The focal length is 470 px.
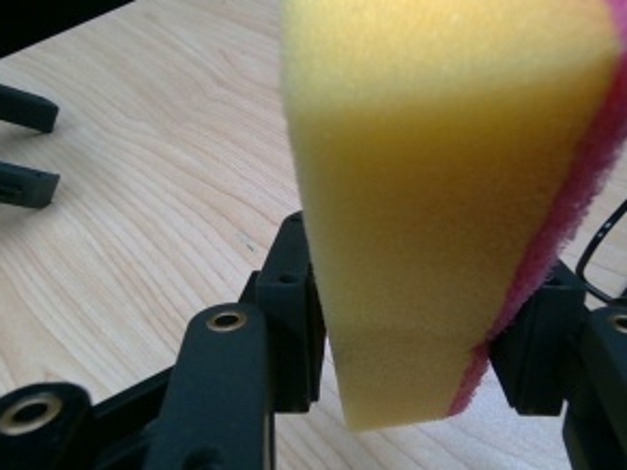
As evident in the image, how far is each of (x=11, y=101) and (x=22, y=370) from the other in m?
0.194

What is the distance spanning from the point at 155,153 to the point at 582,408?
0.300 meters

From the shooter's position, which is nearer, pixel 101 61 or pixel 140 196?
pixel 140 196

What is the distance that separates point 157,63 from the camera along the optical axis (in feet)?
1.305

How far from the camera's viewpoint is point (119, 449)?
6.5cm

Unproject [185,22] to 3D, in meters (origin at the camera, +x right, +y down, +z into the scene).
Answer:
(-0.116, -0.196, 0.440)

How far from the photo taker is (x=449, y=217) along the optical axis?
4.6 centimetres

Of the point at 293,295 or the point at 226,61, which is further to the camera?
the point at 226,61

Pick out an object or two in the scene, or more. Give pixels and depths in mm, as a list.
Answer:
- sponge (445, 168): 41 mm

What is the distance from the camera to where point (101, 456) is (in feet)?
0.210

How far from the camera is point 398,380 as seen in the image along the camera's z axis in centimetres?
8.1

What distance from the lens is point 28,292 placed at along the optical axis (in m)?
0.258

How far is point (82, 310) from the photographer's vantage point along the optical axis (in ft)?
0.805

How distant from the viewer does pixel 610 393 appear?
0.058 meters

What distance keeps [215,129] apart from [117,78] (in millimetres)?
124

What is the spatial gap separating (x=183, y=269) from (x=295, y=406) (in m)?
0.181

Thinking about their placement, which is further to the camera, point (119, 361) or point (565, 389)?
point (119, 361)

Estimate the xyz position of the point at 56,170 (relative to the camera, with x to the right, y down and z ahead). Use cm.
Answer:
(-16.7, -4.2, 32.3)
